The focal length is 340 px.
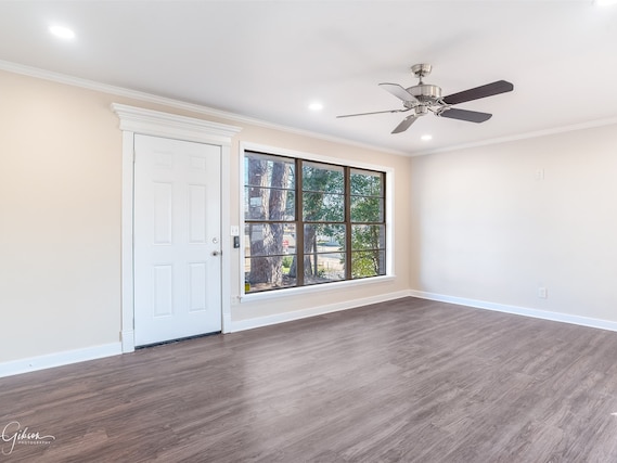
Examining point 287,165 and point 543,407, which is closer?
point 543,407

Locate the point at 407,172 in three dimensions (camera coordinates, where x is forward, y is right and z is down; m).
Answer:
(6.43, 1.82, -1.09)

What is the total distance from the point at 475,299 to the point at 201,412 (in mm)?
4742

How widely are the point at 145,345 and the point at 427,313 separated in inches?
150

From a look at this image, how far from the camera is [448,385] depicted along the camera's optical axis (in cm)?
280

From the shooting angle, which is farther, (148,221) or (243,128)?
(243,128)

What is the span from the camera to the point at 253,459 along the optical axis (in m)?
1.85

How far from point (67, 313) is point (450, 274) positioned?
214 inches

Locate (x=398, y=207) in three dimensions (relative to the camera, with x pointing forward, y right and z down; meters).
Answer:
(6.26, 1.62, -0.43)

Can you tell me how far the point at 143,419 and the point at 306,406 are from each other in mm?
1095

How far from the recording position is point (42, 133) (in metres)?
2.91

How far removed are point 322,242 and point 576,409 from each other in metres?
3.39

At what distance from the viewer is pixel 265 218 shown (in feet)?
14.9

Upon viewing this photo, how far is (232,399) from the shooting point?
8.16 ft

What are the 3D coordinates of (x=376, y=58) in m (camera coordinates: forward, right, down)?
(2.75, 0.54, -1.39)

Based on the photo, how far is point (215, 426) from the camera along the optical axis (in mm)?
2144

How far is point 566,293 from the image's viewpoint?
4.74 m

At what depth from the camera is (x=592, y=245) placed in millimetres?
4536

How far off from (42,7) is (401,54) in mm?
2477

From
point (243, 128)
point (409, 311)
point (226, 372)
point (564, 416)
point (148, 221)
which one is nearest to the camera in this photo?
point (564, 416)

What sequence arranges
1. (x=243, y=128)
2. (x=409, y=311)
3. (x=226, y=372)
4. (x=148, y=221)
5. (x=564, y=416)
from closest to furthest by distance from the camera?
(x=564, y=416) < (x=226, y=372) < (x=148, y=221) < (x=243, y=128) < (x=409, y=311)

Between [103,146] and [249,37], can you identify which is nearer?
[249,37]

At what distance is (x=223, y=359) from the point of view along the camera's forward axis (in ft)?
10.6
